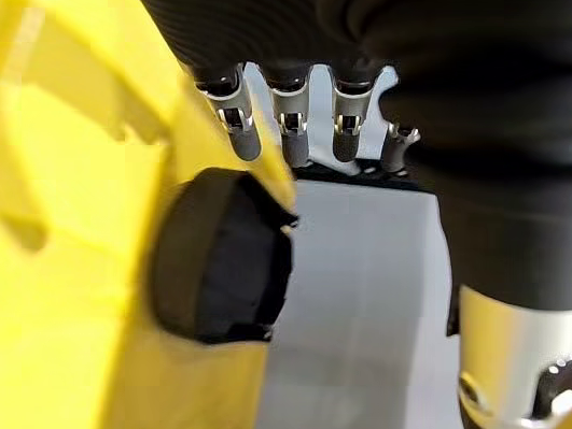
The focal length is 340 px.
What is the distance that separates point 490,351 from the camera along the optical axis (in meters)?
0.06

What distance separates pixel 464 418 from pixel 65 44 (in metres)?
0.24

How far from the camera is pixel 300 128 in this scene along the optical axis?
18.9 cm

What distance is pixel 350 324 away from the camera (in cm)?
59.1

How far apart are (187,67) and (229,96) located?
0.04m

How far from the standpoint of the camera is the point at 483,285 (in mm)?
60

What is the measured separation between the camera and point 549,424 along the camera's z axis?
6.1 centimetres

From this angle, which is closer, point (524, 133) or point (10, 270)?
point (524, 133)

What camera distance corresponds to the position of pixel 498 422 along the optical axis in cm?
6.3

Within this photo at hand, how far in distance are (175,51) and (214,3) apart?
0.096 feet

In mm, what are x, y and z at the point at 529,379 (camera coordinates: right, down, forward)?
(46, 31, 58)

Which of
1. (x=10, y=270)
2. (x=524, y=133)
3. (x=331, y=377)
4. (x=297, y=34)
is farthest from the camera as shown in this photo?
(x=331, y=377)

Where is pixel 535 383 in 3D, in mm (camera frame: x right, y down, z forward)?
(47, 32, 58)

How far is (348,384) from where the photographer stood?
55.6cm

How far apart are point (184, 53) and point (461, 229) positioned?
0.08 m

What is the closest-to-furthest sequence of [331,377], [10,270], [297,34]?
[297,34] → [10,270] → [331,377]

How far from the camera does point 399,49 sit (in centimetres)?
5.8

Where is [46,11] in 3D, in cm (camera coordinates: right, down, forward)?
(-11.8, -10.0, 18.5)

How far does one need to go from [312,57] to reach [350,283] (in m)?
0.57

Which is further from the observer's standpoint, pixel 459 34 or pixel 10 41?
pixel 10 41

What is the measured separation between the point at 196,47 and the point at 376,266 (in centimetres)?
57.9

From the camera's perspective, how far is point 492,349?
0.199ft

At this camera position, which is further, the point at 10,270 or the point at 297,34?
the point at 10,270
